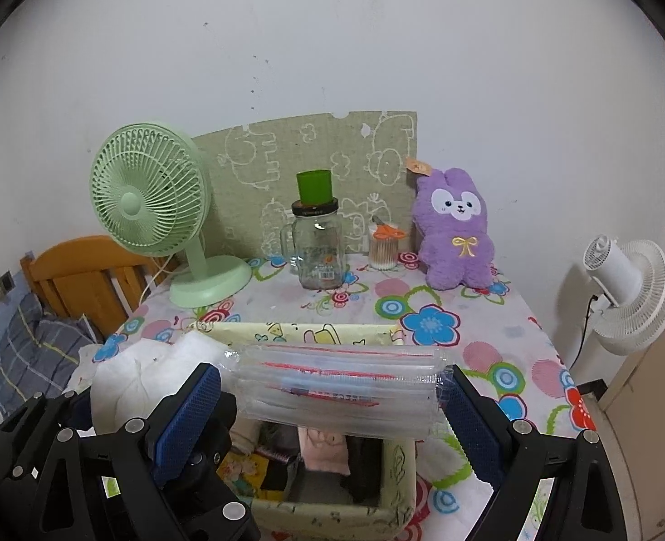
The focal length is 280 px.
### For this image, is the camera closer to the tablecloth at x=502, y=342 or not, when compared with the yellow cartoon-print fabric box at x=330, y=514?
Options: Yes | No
No

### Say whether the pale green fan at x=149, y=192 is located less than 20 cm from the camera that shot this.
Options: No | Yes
No

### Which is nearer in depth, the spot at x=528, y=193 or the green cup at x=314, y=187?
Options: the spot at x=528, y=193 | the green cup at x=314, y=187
the green cup at x=314, y=187

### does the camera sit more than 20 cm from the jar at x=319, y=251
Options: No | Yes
Yes

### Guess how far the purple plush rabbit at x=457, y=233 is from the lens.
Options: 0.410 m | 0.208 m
0.410 m

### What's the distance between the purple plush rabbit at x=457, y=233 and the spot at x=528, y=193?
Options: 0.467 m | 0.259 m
0.259 m

